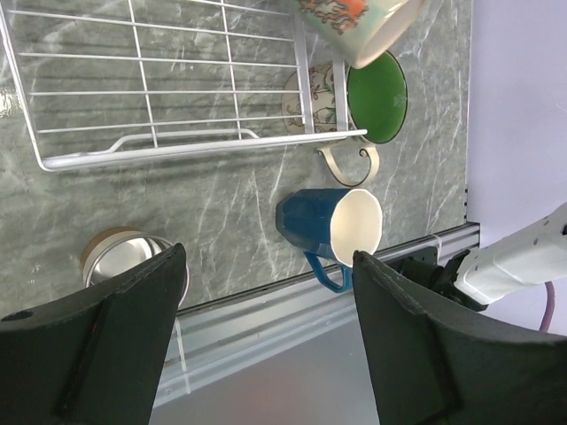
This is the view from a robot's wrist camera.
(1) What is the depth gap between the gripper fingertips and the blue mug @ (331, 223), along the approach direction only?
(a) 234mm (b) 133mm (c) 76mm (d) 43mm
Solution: b
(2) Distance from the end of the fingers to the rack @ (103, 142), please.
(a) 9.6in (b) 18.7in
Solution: a
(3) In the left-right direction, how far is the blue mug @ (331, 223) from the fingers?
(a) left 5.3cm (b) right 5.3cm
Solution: b
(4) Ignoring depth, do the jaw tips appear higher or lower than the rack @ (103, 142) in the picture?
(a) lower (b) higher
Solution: a
